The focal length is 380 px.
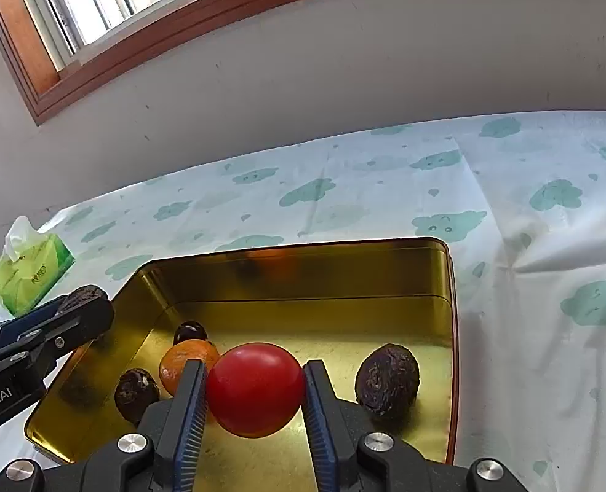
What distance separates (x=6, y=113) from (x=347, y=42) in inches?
36.96

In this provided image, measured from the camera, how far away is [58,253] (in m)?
0.449

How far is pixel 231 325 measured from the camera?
0.909ft

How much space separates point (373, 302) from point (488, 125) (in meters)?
0.345

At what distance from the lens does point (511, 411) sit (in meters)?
0.160

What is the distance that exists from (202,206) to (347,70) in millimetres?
336

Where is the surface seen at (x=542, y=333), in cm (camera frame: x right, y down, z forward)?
(14.7, 4.8, 19.2)

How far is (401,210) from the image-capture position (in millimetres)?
345

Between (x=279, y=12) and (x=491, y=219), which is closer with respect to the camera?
(x=491, y=219)

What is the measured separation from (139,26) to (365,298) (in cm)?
69.9

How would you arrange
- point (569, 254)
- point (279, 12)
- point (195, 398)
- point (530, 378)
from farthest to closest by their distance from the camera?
point (279, 12)
point (569, 254)
point (530, 378)
point (195, 398)

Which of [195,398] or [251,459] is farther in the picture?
[251,459]

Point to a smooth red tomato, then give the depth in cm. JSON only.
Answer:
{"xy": [254, 389], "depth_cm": 10.1}

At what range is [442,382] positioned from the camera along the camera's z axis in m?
0.191

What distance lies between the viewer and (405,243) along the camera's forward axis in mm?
224

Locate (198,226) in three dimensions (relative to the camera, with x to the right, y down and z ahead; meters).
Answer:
(-0.124, -0.024, 0.440)

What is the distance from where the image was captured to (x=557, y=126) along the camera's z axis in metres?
0.402

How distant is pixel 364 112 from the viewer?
2.037ft
